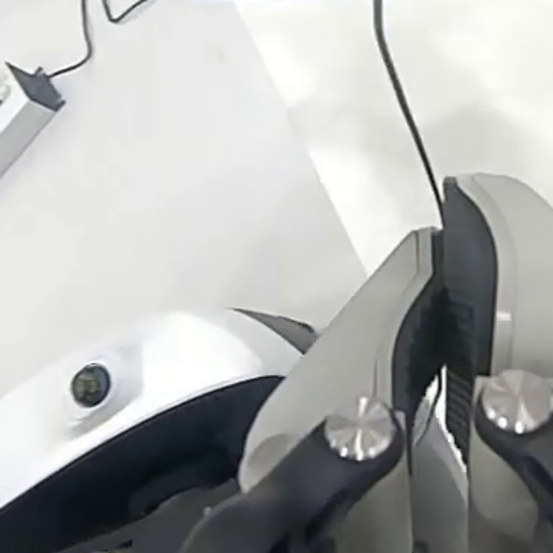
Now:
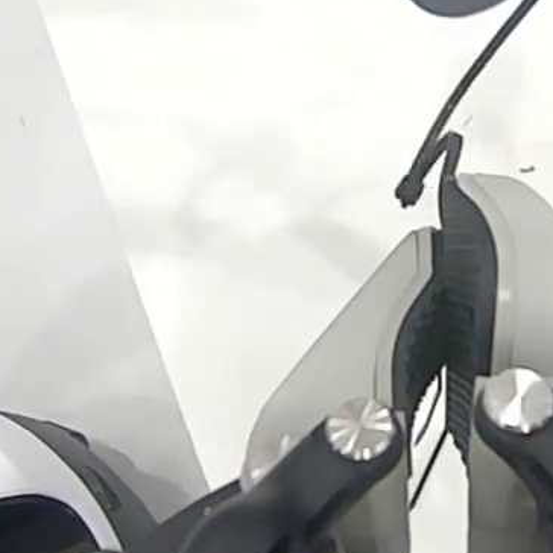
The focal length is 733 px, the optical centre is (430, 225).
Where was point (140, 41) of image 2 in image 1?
out of view
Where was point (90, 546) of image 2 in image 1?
hidden
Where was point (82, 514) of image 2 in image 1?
hidden
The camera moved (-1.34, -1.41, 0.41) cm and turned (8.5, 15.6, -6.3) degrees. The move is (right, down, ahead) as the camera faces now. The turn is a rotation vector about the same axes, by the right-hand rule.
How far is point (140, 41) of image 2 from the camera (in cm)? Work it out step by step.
In image 1: out of view, so can't triangulate
Depth by eye: about 43.3 cm
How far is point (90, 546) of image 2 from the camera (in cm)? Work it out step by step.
In image 1: hidden, so can't triangulate
Depth by eye: about 66.3 cm
